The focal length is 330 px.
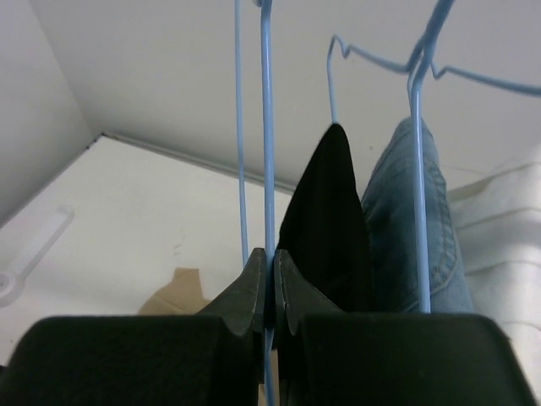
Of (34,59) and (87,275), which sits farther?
(34,59)

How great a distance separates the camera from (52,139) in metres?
0.858

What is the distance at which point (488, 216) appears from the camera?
0.868 ft

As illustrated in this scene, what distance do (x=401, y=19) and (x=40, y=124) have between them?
842 mm

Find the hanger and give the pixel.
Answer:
(267, 127)

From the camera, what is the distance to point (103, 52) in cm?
73.8

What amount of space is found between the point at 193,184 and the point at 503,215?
0.642m

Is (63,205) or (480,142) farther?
(63,205)

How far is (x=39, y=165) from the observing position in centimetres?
83.9

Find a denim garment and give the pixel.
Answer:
(414,211)

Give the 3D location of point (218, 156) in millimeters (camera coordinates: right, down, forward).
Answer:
(-147, -127, 839)

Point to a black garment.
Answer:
(325, 211)

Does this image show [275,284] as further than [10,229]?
No

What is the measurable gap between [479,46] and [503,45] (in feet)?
0.096

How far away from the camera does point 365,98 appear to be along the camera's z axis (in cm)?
59.6

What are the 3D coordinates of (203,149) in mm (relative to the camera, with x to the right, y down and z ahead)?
(-186, -146, 842)

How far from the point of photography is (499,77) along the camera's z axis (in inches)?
19.80

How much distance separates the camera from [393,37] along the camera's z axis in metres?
0.508

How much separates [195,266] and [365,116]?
43.0cm

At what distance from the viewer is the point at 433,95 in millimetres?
555
